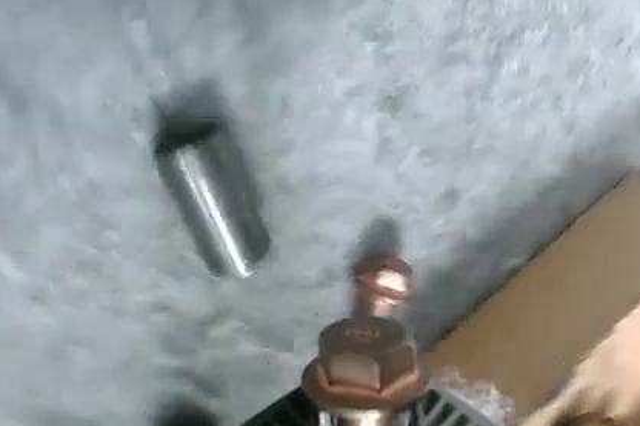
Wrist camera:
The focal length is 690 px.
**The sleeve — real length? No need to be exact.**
46 millimeters

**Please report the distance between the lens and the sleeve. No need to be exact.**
163 millimeters

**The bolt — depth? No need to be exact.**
107 millimeters

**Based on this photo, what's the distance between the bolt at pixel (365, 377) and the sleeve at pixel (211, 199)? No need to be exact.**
76 millimeters

